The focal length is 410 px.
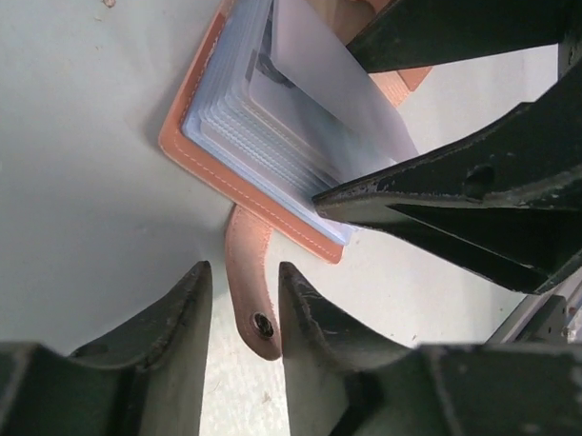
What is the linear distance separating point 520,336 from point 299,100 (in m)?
0.327

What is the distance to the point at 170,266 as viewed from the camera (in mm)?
141

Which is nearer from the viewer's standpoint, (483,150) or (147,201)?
(483,150)

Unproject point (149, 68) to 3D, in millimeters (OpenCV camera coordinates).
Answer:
(-47, -50, 132)

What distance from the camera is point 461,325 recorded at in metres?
0.302

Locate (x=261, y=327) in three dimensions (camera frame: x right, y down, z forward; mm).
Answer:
(-10, 37, 138)

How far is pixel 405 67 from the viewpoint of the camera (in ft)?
0.599

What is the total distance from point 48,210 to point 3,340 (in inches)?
1.50

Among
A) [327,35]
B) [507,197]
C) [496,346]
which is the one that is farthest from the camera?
[327,35]

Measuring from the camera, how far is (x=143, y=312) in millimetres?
94

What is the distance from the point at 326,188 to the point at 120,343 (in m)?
0.104

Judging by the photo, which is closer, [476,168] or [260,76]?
[476,168]

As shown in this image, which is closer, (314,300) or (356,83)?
(314,300)

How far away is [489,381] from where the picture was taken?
0.033 metres

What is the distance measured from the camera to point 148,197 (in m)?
0.134

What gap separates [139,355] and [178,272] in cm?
7.7

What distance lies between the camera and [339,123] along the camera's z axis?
0.521 ft

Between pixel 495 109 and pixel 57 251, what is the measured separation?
1.045ft

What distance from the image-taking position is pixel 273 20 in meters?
0.136

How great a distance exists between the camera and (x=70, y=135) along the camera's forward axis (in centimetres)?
11.6

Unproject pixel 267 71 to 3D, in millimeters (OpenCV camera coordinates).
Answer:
(-8, -48, 135)

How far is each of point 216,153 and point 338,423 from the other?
10.2 cm

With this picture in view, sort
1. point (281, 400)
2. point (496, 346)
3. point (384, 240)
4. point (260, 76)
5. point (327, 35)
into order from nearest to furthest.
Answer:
point (496, 346) → point (260, 76) → point (327, 35) → point (281, 400) → point (384, 240)
